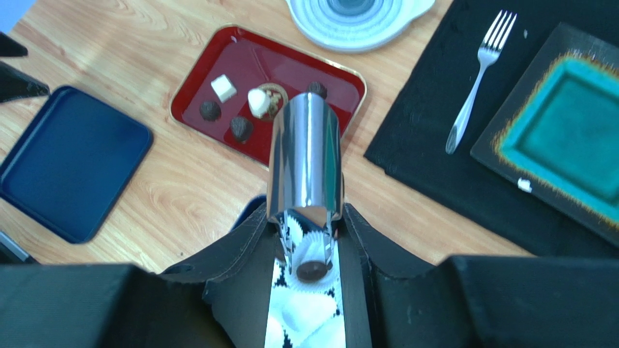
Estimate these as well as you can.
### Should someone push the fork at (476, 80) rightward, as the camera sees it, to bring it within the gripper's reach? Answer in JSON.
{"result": "no"}

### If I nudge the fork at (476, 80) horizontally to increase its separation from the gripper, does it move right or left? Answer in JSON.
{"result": "right"}

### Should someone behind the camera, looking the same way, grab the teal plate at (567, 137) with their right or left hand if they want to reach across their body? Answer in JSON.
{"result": "left"}

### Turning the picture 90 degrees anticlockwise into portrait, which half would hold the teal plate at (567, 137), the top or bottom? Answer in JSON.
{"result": "top"}

